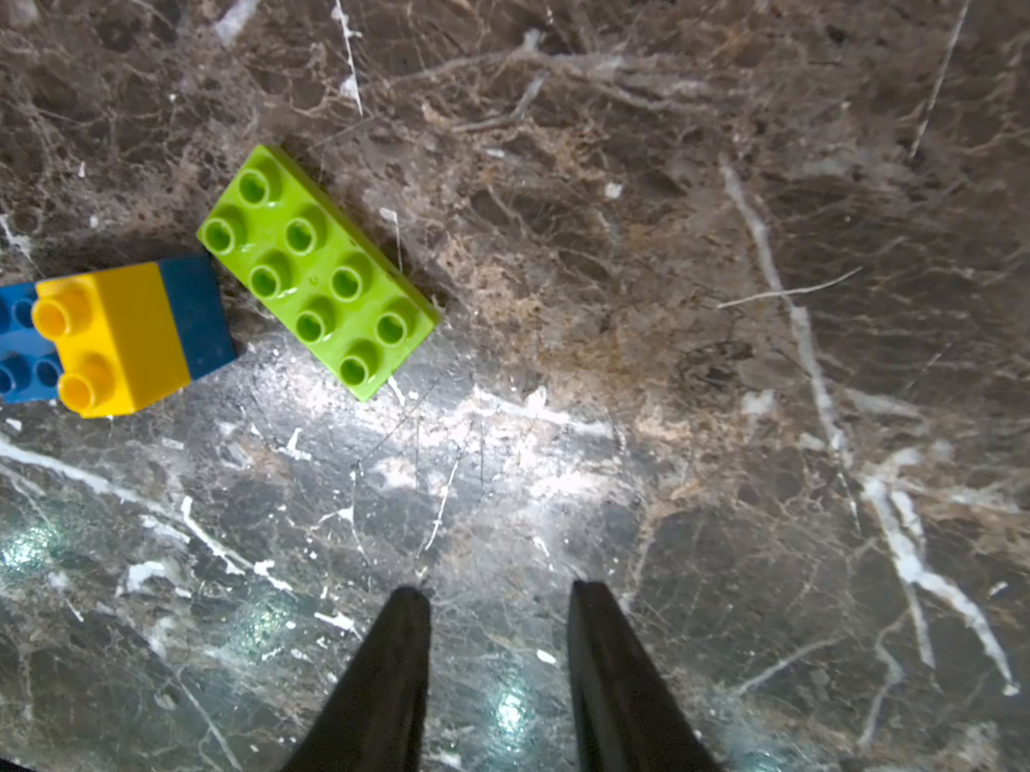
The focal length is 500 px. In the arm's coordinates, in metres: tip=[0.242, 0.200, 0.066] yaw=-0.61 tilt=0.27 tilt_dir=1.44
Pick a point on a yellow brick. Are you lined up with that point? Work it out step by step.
Yellow brick: at (101, 314)
Where the gripper would land: (526, 462)
Gap right in the picture: about -0.095 m
Gap up in the picture: about 0.047 m
Picture right, in the arm's axes = (cos(yaw), sin(yaw)) = (cos(-0.61), sin(-0.61)) = (0.820, -0.573)
Picture up, in the arm's axes = (-sin(yaw), cos(yaw)) = (0.573, 0.820)
Move = gap right * picture right + gap up * picture up = -0.095 * (0.820, -0.573) + 0.047 * (0.573, 0.820) = (-0.051, 0.093) m
Goal = tip + move = (0.242, 0.200) + (-0.051, 0.093) = (0.191, 0.293) m
Distance to move = sqrt((-0.051)^2 + 0.093^2) = 0.106 m
Lined up (within 0.02 m)? 0.106 >= 0.02, so no
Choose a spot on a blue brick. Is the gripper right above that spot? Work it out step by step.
Blue brick: at (23, 375)
Where the gripper would land: (526, 462)
Gap right in the picture: about -0.143 m
Gap up in the picture: about 0.025 m
Picture right, in the arm's axes = (cos(yaw), sin(yaw)) = (cos(-0.61), sin(-0.61)) = (0.820, -0.573)
Picture up, in the arm's axes = (-sin(yaw), cos(yaw)) = (0.573, 0.820)
Move = gap right * picture right + gap up * picture up = -0.143 * (0.820, -0.573) + 0.025 * (0.573, 0.820) = (-0.103, 0.102) m
Goal = tip + move = (0.242, 0.200) + (-0.103, 0.102) = (0.139, 0.302) m
Distance to move = sqrt((-0.103)^2 + 0.102^2) = 0.145 m
Lined up (within 0.02 m)? 0.145 >= 0.02, so no
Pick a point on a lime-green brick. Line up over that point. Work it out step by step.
Lime-green brick: at (278, 234)
Where the gripper would land: (526, 462)
Gap right in the picture: about -0.067 m
Gap up in the picture: about 0.063 m
Picture right, in the arm's axes = (cos(yaw), sin(yaw)) = (cos(-0.61), sin(-0.61)) = (0.820, -0.573)
Picture up, in the arm's axes = (-sin(yaw), cos(yaw)) = (0.573, 0.820)
Move = gap right * picture right + gap up * picture up = -0.067 * (0.820, -0.573) + 0.063 * (0.573, 0.820) = (-0.019, 0.090) m
Goal = tip + move = (0.242, 0.200) + (-0.019, 0.090) = (0.223, 0.290) m
Distance to move = sqrt((-0.019)^2 + 0.090^2) = 0.092 m
Lined up before moving (within 0.02 m)? 0.092 >= 0.02, so no
